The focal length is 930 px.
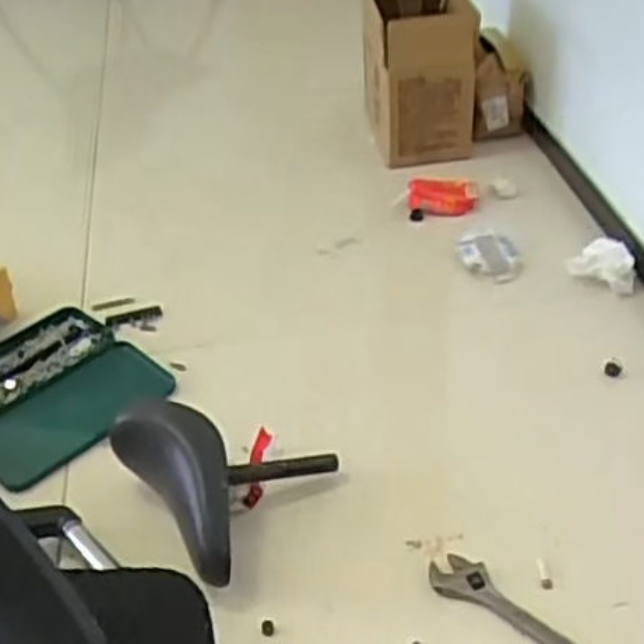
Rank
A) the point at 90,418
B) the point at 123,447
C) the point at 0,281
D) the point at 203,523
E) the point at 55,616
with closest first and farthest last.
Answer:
the point at 55,616, the point at 203,523, the point at 123,447, the point at 90,418, the point at 0,281

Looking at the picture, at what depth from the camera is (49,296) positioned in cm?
155.3

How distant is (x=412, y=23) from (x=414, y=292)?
50.2 cm

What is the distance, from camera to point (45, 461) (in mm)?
1104

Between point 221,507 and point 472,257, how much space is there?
1.985ft

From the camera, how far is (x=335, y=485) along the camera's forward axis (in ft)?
3.42

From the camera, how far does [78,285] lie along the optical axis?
151.3 cm

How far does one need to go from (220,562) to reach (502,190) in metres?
0.83

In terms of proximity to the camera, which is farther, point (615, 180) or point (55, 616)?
point (615, 180)

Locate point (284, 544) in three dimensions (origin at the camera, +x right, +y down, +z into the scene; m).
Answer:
(-0.040, 0.237, 0.986)

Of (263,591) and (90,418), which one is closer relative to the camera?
(263,591)

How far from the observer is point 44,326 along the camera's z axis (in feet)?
4.23

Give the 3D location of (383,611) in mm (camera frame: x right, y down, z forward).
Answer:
(61, 285, 910)

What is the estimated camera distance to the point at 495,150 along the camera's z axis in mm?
1646

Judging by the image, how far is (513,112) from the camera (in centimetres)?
168.8

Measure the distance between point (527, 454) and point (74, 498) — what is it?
509 millimetres

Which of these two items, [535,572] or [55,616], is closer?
[55,616]

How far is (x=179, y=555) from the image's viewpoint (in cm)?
97.9

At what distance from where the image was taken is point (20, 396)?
3.960ft

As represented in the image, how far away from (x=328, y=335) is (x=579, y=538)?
470 millimetres

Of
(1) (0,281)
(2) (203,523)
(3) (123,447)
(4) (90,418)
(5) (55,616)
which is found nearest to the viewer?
(5) (55,616)

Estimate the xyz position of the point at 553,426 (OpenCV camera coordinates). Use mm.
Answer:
(274, 124, 1095)

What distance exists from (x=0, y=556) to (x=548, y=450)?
0.83m
